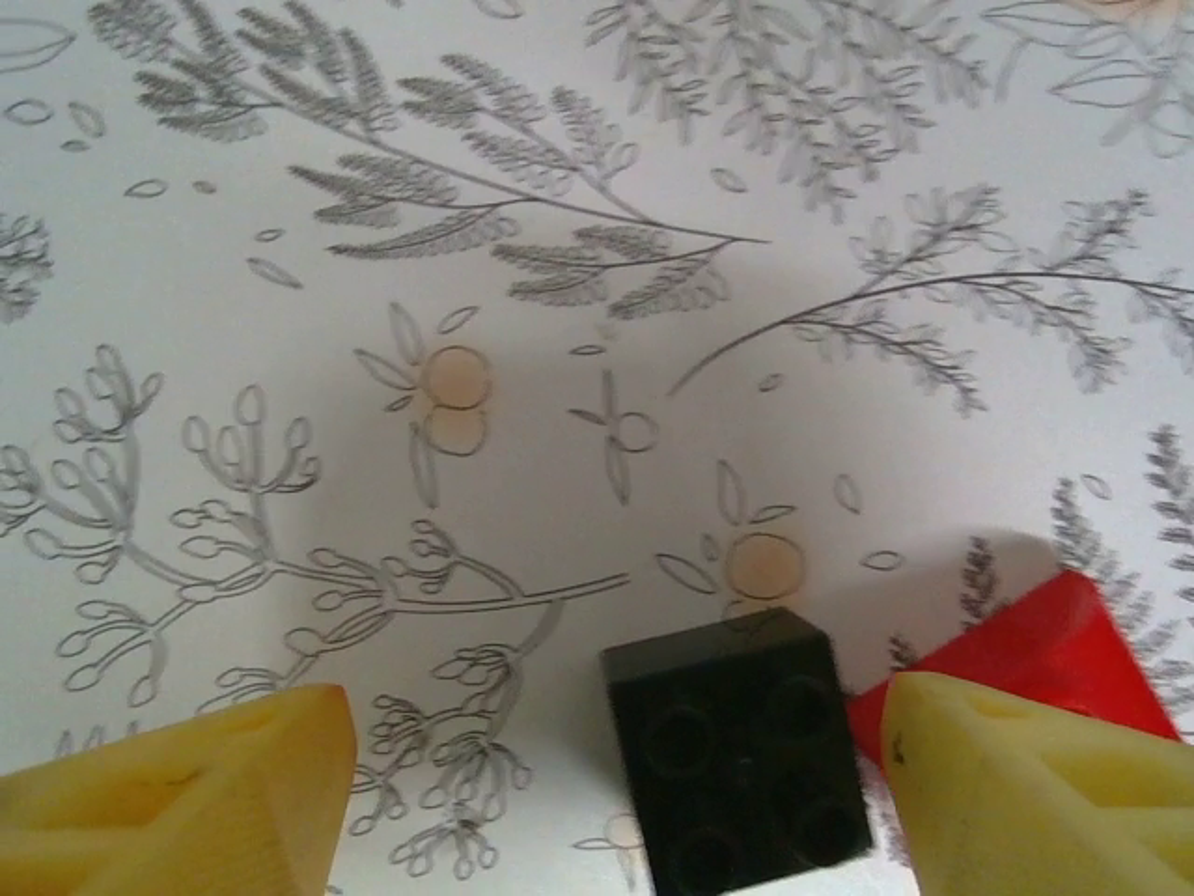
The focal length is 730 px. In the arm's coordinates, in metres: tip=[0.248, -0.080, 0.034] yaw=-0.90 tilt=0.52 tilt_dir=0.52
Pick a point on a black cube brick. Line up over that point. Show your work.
Black cube brick: at (735, 742)
Where the gripper would land: (615, 709)
Gap right in the picture: about 0.015 m
Gap up in the picture: about -0.005 m
Picture right, in the arm's axes = (cos(yaw), sin(yaw)) = (cos(-0.90), sin(-0.90)) = (0.622, -0.783)
Picture up, in the arm's axes = (-sin(yaw), cos(yaw)) = (0.783, 0.622)
Move = gap right * picture right + gap up * picture up = 0.015 * (0.622, -0.783) + (-0.005) * (0.783, 0.622) = (0.005, -0.015) m
New position = tip + move = (0.248, -0.080) + (0.005, -0.015) = (0.253, -0.095) m
Length of the move = sqrt(0.005^2 + (-0.015)^2) = 0.016 m
Lined up before moving (within 0.02 m)? 0.016 < 0.02, so yes
